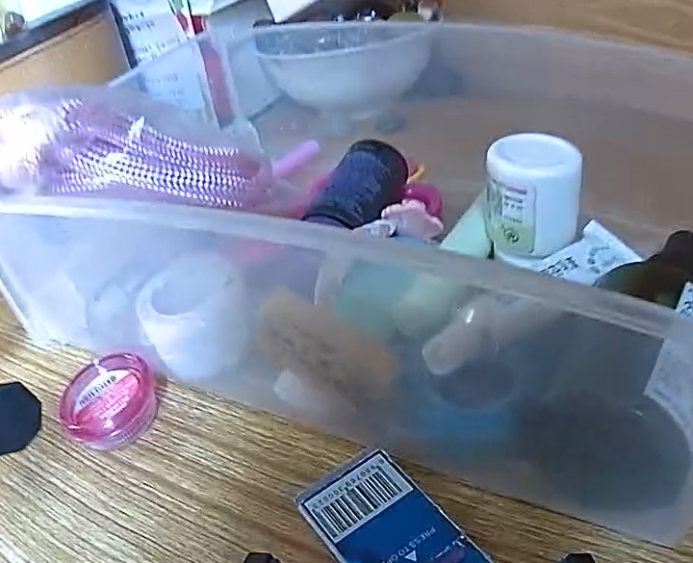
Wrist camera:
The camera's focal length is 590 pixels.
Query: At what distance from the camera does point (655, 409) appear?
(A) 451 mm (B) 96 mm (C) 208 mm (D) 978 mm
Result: B
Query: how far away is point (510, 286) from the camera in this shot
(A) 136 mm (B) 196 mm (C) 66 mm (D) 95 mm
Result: D
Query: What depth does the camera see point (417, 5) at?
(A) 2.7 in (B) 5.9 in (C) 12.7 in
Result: C
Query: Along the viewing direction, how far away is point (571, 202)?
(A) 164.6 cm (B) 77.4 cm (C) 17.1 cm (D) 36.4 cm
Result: C
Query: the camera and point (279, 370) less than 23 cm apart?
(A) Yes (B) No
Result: A
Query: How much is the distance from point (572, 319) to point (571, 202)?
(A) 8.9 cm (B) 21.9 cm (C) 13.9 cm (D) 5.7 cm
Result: A
